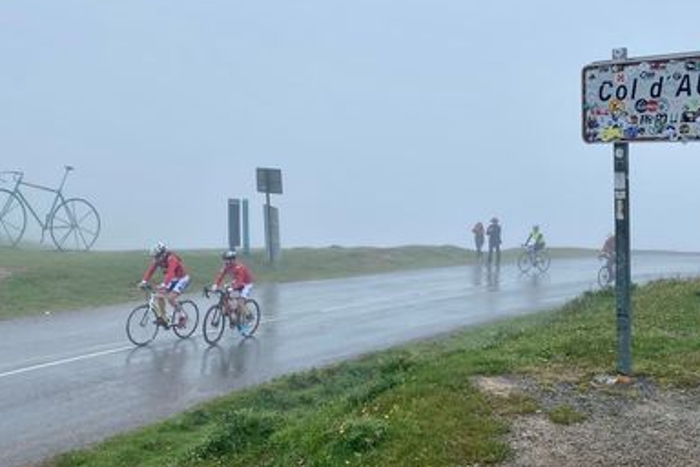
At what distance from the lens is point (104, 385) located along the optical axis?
12602 millimetres

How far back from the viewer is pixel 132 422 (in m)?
10.6

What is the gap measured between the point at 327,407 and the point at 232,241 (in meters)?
24.6

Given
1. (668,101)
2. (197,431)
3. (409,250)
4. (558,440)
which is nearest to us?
(558,440)

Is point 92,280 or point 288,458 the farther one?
point 92,280

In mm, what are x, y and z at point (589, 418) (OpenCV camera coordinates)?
(1667, 1287, 6147)

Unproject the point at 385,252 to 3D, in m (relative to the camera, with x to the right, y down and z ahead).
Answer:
(1.58, 0.85, 39.07)

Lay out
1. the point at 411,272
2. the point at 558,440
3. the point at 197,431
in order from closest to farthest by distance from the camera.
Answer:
the point at 558,440
the point at 197,431
the point at 411,272

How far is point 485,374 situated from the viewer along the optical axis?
7695 millimetres

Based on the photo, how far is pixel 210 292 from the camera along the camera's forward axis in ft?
55.2

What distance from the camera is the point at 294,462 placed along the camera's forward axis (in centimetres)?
597

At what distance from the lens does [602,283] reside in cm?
2743

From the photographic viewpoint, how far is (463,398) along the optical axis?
21.8 ft

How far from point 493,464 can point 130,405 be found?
7302mm

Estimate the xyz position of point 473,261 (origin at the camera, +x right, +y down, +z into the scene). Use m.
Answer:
(5.55, 1.28, 39.72)

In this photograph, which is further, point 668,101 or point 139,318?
point 139,318

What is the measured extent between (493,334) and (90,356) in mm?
6780

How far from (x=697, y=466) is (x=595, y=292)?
1216 cm

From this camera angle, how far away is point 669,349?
865cm

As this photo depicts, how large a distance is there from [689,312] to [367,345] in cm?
587

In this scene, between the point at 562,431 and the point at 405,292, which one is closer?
the point at 562,431

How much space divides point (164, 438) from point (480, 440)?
4.76 m

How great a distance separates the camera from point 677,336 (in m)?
9.39
